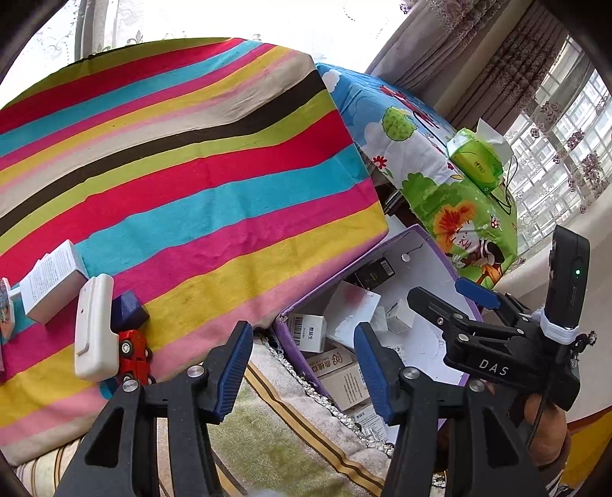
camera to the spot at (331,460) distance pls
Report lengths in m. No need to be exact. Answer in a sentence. Looking through the camera, the spot at (331,460) is about 0.11 m away.
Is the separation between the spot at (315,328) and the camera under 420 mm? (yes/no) yes
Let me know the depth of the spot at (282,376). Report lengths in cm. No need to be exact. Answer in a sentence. The distance from the camera to the spot at (282,376) is 18 cm.
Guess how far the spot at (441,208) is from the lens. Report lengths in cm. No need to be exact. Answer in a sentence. The range from the camera to the spot at (441,208) is 43 cm.
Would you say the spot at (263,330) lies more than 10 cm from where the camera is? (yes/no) yes
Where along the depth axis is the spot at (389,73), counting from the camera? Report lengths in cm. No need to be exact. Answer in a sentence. The spot at (389,73) sits 64 cm from the camera.
